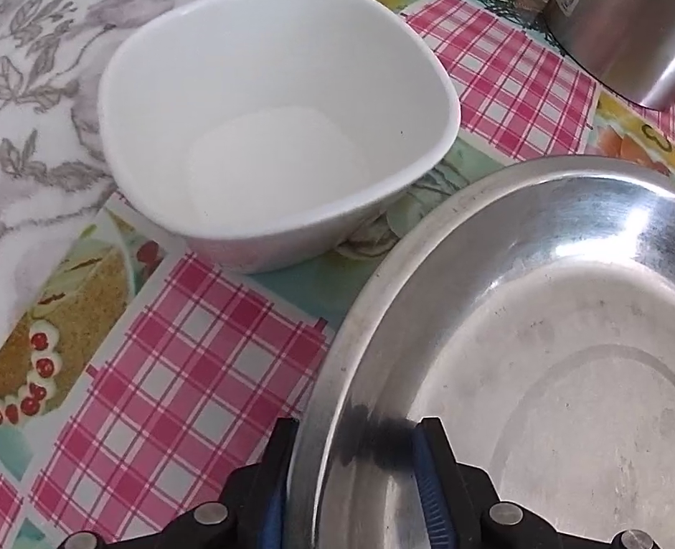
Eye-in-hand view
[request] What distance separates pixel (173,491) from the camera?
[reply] It's about 5.2in away.
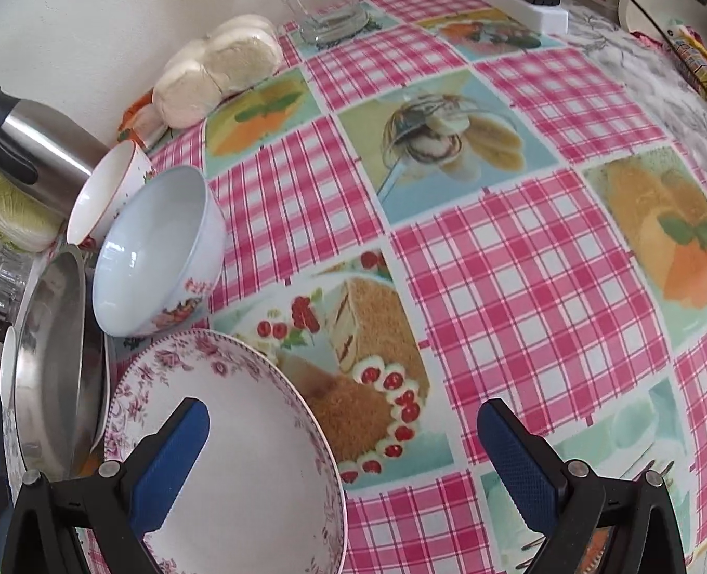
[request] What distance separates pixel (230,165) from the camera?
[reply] It's about 9.4in away.
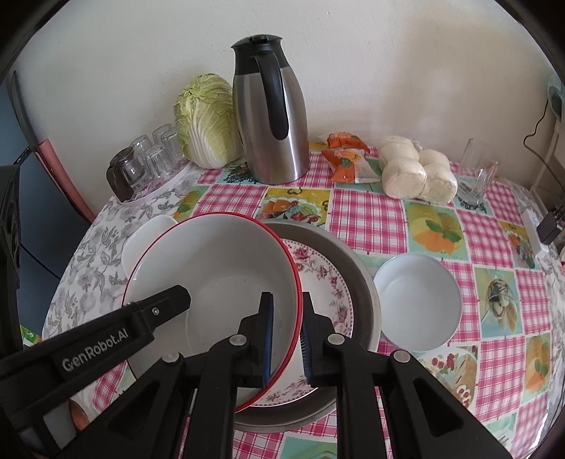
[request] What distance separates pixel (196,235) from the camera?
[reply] It's about 5.3in away.
